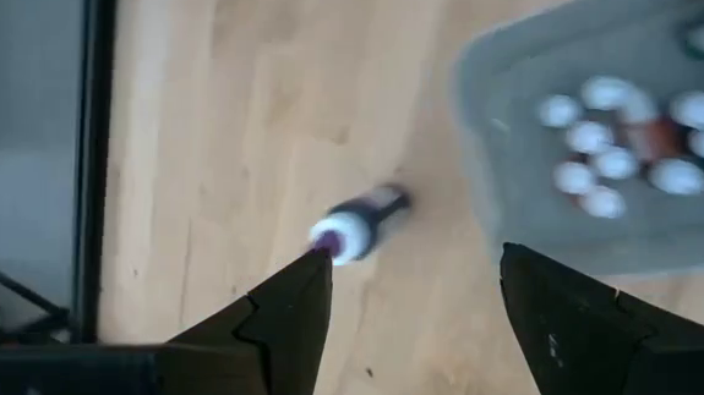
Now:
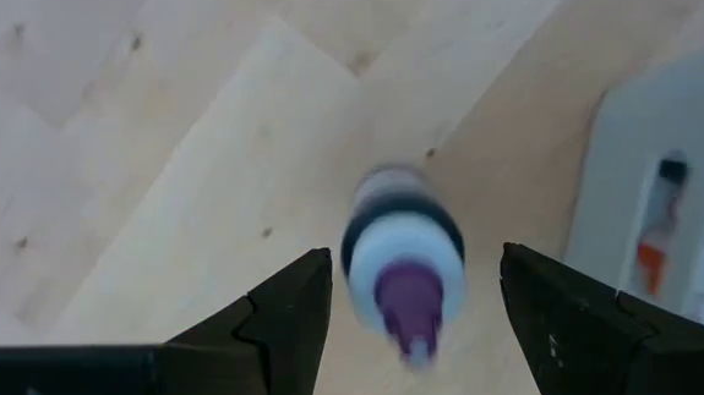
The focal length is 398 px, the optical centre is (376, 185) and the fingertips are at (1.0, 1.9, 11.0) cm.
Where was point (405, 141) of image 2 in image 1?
[379, 169]
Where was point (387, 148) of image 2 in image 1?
[371, 177]
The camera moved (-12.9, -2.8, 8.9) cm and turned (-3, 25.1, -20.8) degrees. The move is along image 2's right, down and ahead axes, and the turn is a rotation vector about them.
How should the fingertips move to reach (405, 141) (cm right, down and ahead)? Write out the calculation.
Same point in image 1: (379, 169)
Lens distortion: small
Corrected for the turn = (379, 169) rotated by (3, -25.1, 20.8) degrees = (208, 114)
Disparity in x = 208 − 405 = -197 px
Pixels from centre = 208 − 376 = -168 px
Depth = (focal length × move right − pixels from centre × move ahead) / disparity = (398 × (-12.9) − (-168) × 8.9) / (-197) = (-5134.2 − (-1495.2)) / (-197) = -3639 / (-197) = 18.5 cm
Right of the camera = (x − centre x) × depth / focal length = (405 − 376) × 18.5 / 398 = 1.3 cm
Down from the camera = (y − centre y) × depth / focal length = (141 − 185) × 18.5 / 398 = -2.0 cm
From the fingertips = (right, down, depth) − fingertips = (1.3, -2.0, 18.5) − (1.0, 1.9, 11.0) = (0.3, -3.9, 7.5) cm
Between the fingers? no
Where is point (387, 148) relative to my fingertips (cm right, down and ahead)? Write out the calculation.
Same point in image 1: (371, 177)
Lens distortion: small
Corrected for the turn = (371, 177) rotated by (3, -25.1, 20.8) degrees = (195, 119)
Disparity in x = 195 − 387 = -192 px
Pixels from centre = 195 − 376 = -181 px
Depth = (focal length × move right − pixels from centre × move ahead) / disparity = (398 × (-12.9) − (-181) × 8.9) / (-192) = (-5134.2 − (-1610.9)) / (-192) = -3523.3 / (-192) = 18.4 cm
Right of the camera = (x − centre x) × depth / focal length = (387 − 376) × 18.4 / 398 = 0.5 cm
Down from the camera = (y − centre y) × depth / focal length = (148 − 185) × 18.4 / 398 = -1.7 cm
From the fingertips = (right, down, depth) − fingertips = (0.5, -1.7, 18.4) − (1.0, 1.9, 11.0) = (-0.5, -3.6, 7.4) cm
Between the fingers? no
